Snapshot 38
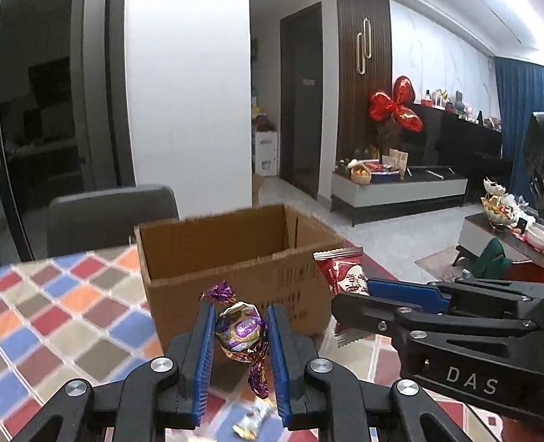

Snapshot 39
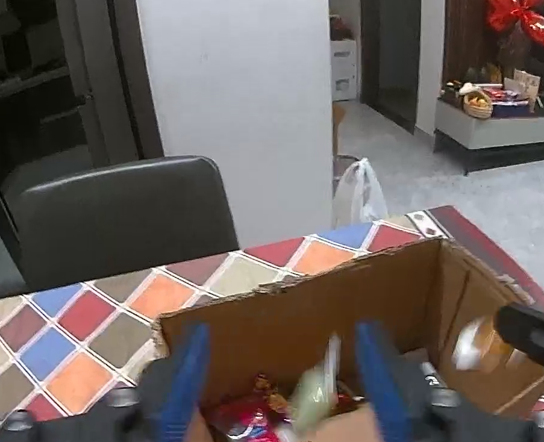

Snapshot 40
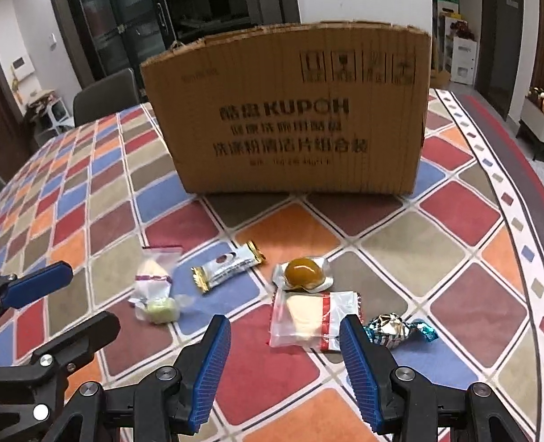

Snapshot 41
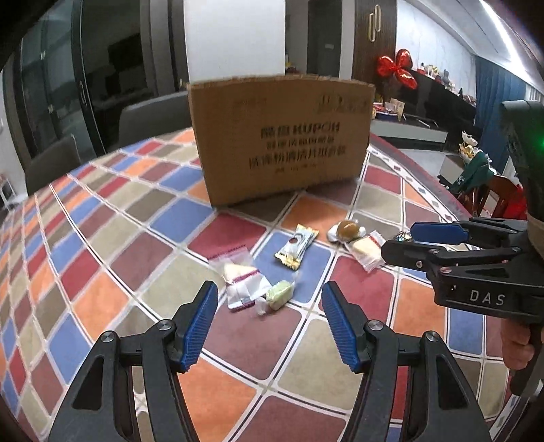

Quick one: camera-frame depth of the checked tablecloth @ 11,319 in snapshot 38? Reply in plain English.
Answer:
The checked tablecloth @ 11,319 in snapshot 38 sits about 0.33 m away.
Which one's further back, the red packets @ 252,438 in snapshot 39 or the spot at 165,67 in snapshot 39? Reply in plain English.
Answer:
The spot at 165,67 in snapshot 39 is the farther one.
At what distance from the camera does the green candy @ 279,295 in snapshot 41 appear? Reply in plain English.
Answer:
0.16 m.
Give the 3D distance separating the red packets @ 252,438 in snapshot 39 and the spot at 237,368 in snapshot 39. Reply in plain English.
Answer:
My estimate is 0.06 m.
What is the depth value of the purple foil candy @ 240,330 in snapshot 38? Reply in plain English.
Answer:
Looks like 0.11 m.
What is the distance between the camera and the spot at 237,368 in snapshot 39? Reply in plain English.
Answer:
It's about 0.27 m away.
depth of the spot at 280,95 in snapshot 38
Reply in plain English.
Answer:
Approximately 3.29 m.
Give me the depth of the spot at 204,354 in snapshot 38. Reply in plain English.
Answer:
Around 0.08 m.
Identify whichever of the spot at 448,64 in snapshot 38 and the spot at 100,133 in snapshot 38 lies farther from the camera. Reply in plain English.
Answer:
the spot at 448,64 in snapshot 38
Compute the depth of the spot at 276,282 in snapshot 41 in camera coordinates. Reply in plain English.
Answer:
0.19 m, roughly.
